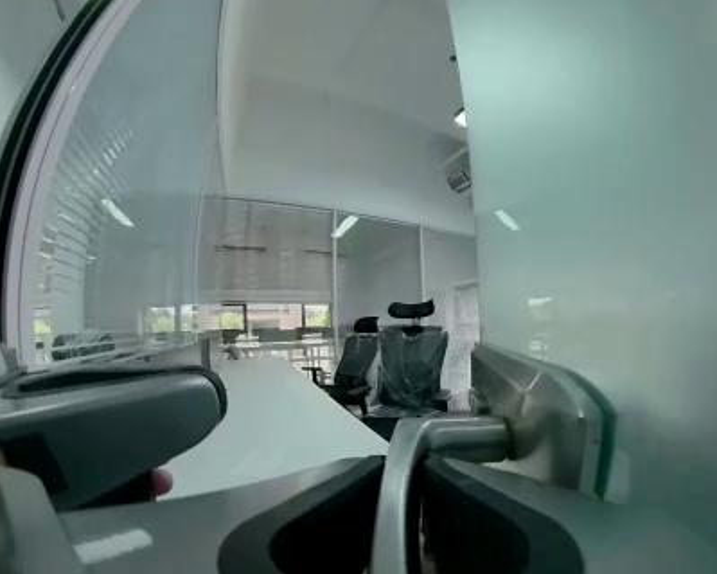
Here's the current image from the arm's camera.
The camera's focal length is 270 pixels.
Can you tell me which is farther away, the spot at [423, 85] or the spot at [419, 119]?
The spot at [419, 119].

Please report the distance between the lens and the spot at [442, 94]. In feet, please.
9.4 feet.

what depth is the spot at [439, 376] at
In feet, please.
5.6 feet.

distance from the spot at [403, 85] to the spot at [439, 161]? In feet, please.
4.9 feet.

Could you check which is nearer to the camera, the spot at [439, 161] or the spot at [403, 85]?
The spot at [403, 85].

